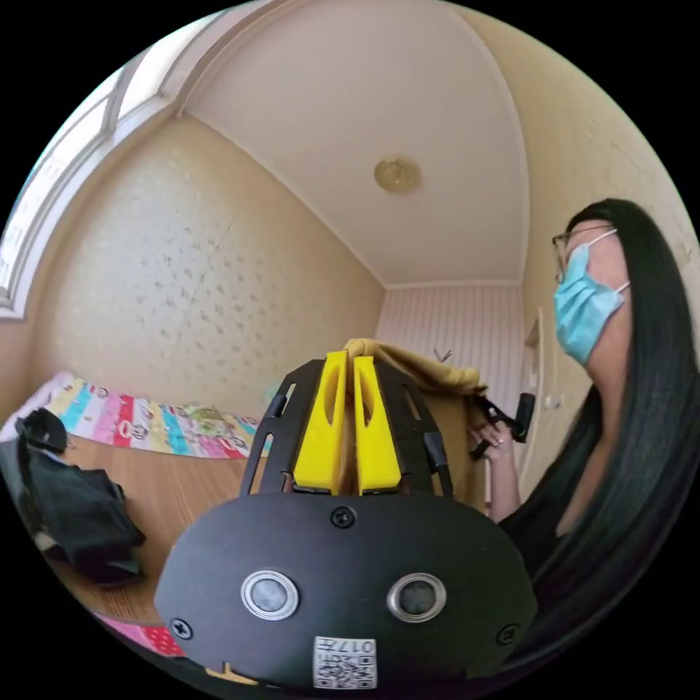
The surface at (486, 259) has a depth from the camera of 82.0 inches.
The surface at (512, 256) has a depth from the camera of 72.3 inches.
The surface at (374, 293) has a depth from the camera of 127.1 inches.
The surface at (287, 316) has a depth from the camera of 82.9 inches.
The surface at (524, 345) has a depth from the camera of 83.9 inches.
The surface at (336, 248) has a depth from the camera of 99.5 inches.
